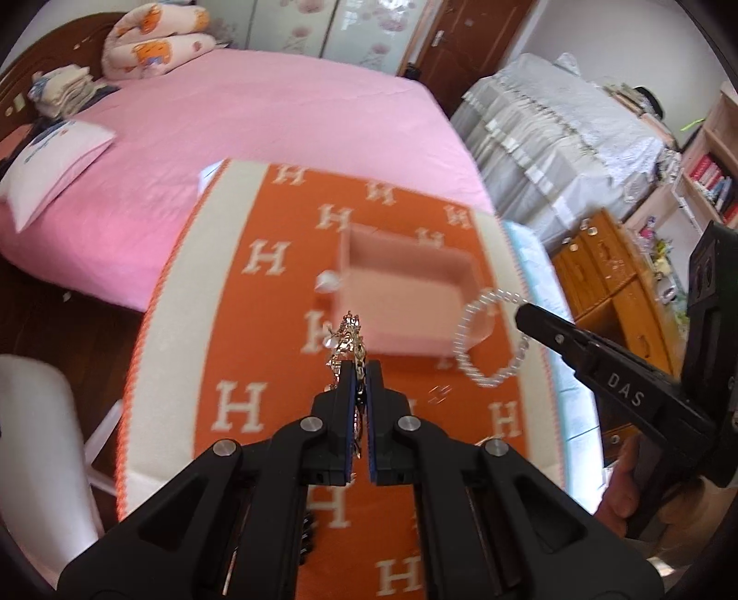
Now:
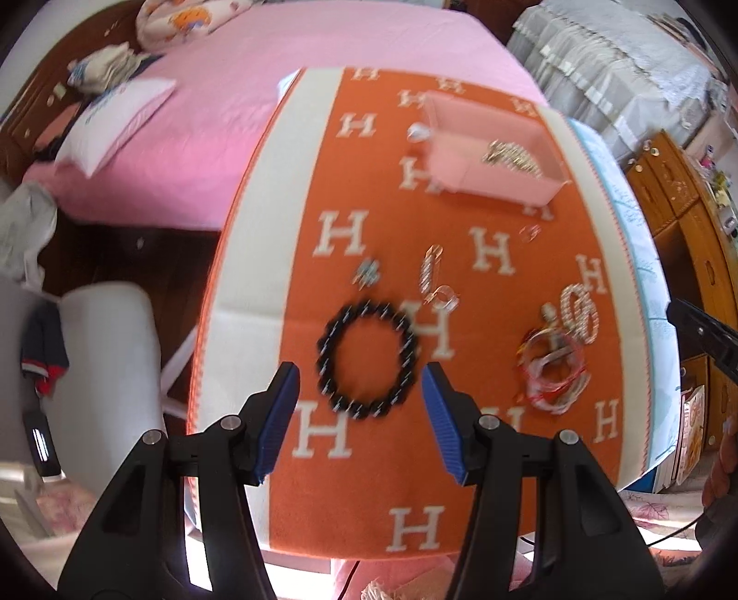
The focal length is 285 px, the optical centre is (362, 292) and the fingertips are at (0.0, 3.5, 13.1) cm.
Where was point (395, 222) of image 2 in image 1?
[293, 396]
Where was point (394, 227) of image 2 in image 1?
[293, 402]
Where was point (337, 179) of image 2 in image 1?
[237, 336]
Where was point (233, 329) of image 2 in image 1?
[148, 491]
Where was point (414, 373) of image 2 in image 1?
[312, 544]
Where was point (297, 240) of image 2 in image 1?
[197, 409]
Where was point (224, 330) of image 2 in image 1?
[141, 491]
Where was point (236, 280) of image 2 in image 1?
[144, 443]
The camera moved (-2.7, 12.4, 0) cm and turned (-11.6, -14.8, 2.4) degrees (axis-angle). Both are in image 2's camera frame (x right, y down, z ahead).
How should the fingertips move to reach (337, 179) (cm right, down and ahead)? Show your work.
Match in image 1: (237, 336)
Lens distortion: too large to triangulate
Depth ~ 31.8 cm
Right of the camera ~ -2.9 cm
Down from the camera ~ -13.3 cm
From the fingertips = (right, down, depth) - fingertips = (-2.9, -13.3, 31.8) - (0.0, 3.5, 13.1) = (-2.9, -16.8, 18.7) cm
If I closed now, would that point be between the fingertips? no
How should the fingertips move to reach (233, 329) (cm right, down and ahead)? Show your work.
Match in image 1: (148, 491)
Lens distortion: too large to triangulate
Depth ~ 24.8 cm
Right of the camera ~ -12.2 cm
Down from the camera ~ 3.5 cm
From the fingertips = (right, down, depth) - fingertips = (-12.2, 3.5, 24.8) - (0.0, 3.5, 13.1) = (-12.2, 0.0, 11.7) cm
If I closed now, would that point be between the fingertips? no
